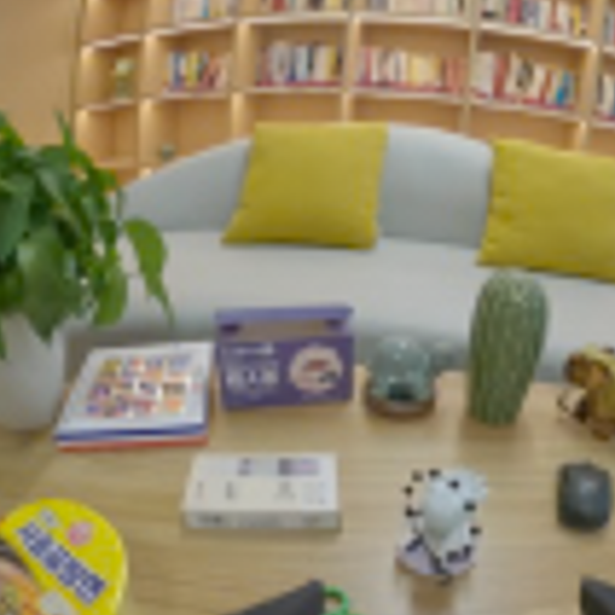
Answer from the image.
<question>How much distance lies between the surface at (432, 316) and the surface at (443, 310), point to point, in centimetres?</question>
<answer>4 cm</answer>
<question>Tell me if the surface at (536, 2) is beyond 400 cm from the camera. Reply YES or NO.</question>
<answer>NO</answer>
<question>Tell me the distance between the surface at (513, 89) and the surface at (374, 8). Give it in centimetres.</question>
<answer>80 cm</answer>
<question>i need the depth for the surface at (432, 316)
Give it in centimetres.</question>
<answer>93 cm</answer>
